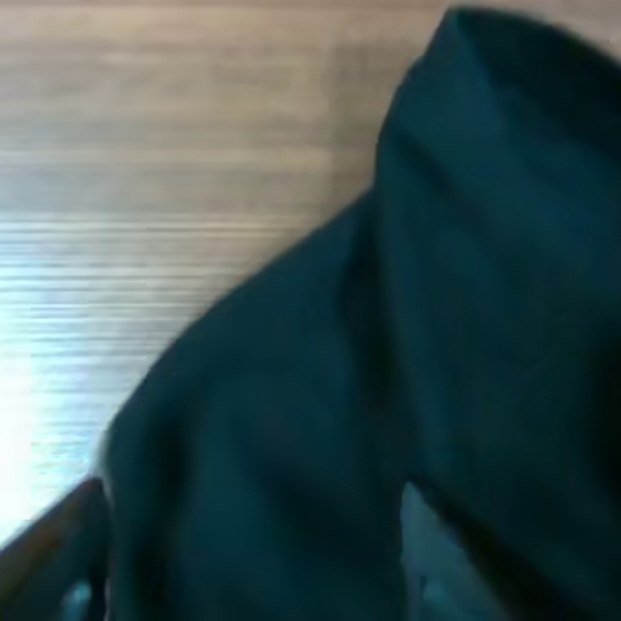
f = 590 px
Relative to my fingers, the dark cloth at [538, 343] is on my right.
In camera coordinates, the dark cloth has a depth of 0.16m.
